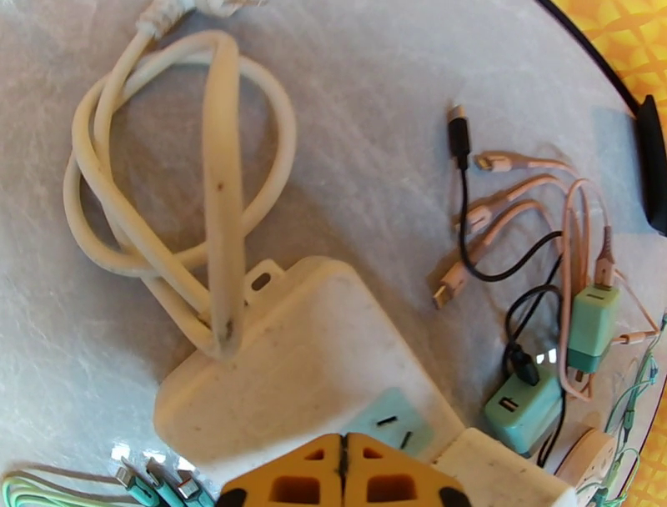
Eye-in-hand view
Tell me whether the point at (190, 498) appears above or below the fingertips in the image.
below

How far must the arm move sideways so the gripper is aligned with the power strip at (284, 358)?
1.7cm left

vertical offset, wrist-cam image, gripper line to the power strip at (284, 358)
1.9cm up

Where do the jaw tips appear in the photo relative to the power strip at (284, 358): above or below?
below

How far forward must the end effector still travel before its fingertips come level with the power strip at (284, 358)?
1.4cm

